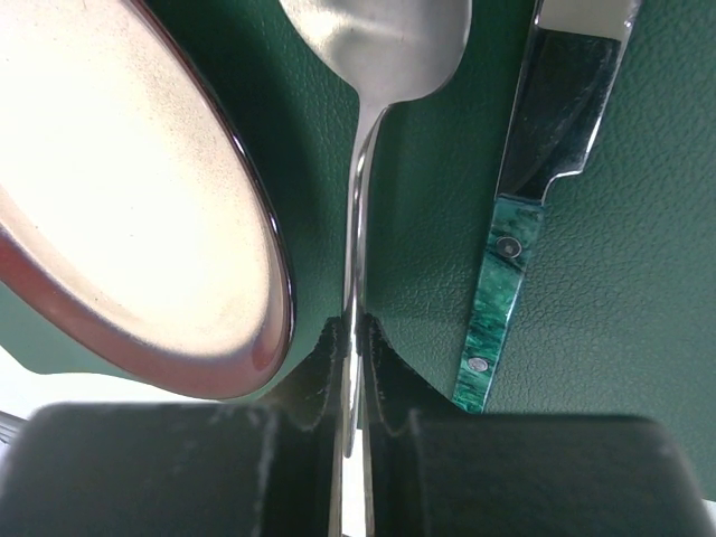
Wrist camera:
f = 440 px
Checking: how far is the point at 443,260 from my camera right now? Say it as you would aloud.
Five inches
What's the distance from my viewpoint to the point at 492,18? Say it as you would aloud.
Three inches
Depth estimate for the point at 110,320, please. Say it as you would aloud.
Nine inches
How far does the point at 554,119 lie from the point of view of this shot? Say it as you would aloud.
Four inches
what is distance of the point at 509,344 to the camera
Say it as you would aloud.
Five inches
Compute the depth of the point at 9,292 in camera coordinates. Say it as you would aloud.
Eleven inches
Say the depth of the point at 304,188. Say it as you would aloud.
Five inches
